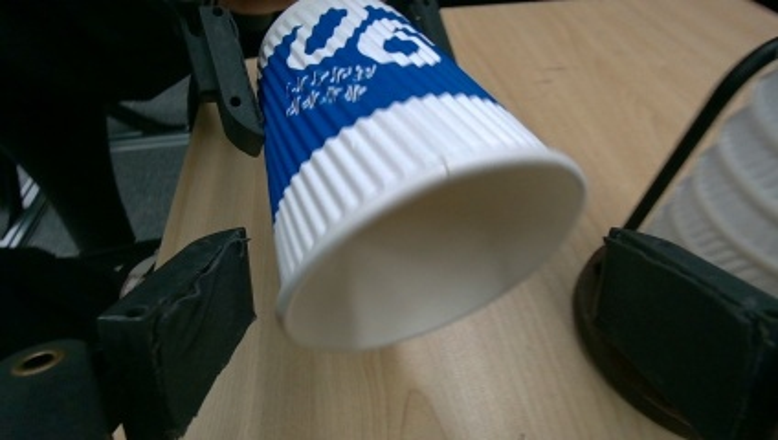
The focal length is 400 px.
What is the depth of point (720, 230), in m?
0.127
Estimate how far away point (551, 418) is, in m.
0.171
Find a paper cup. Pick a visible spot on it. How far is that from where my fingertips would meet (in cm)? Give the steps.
Where the fingertips would meet: pixel (419, 243), depth: about 11.2 cm
Paper cup: pixel (388, 131), depth: about 7.9 cm
Forward = object depth - fingertip depth = 7.9 - 11.2 = -3.3 cm
Right of the fingertips: about -0.9 cm
Down from the fingertips: about -2.4 cm
Straight-line distance = sqrt(forward^2 + right^2 + down^2) = sqrt((-3.3)^2 + (-0.9)^2 + (-2.4)^2) = 4.2 cm
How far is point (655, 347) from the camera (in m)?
0.074
